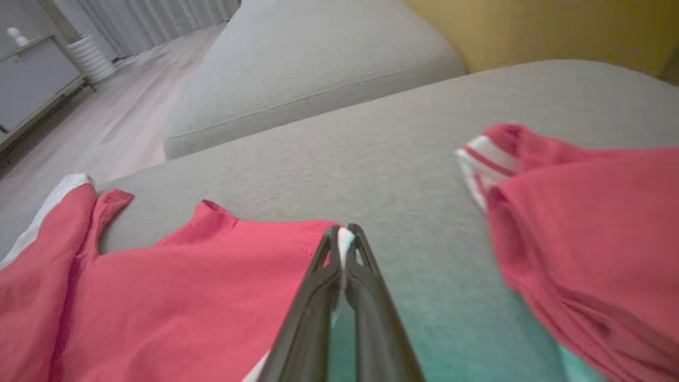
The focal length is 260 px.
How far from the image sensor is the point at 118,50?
2.85 m

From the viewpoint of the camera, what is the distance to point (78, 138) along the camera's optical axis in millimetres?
1537

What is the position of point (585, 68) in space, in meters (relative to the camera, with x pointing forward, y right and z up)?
(0.259, 0.256, 0.149)

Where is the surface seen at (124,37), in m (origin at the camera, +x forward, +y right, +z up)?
(2.780, -2.393, 1.940)

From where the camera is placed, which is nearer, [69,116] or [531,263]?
[531,263]

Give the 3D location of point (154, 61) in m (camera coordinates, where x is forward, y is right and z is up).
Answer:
(2.374, -1.737, 1.406)

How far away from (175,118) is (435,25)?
525 mm

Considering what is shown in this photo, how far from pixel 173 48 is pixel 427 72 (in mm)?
3137

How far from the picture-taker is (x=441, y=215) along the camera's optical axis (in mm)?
158

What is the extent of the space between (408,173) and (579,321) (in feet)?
0.41

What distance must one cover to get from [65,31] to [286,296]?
3.56 metres

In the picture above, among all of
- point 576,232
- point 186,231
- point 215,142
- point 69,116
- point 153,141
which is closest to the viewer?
point 576,232

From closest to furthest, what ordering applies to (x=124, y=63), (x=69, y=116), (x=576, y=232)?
(x=576, y=232)
(x=69, y=116)
(x=124, y=63)

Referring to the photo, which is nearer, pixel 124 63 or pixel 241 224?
pixel 241 224

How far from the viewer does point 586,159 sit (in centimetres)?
12.0

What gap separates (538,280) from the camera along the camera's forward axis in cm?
10.2

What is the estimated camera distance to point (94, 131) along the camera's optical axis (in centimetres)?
154.0

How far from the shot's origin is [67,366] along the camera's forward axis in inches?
5.24

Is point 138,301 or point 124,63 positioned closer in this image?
point 138,301

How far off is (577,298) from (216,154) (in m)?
0.30

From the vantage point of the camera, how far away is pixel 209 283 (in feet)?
0.46

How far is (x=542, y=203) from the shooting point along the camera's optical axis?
104 mm
